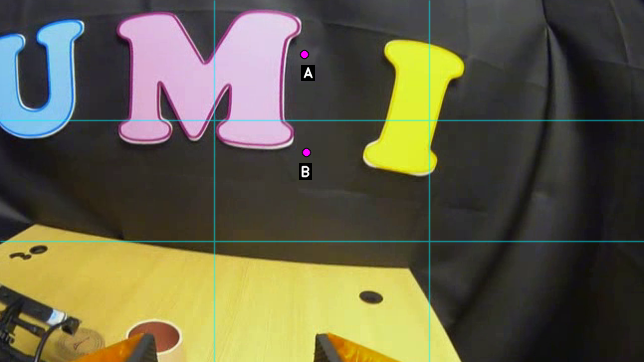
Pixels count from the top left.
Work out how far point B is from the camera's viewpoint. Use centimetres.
62.0
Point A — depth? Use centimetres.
55.3
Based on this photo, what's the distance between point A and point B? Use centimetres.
21.5
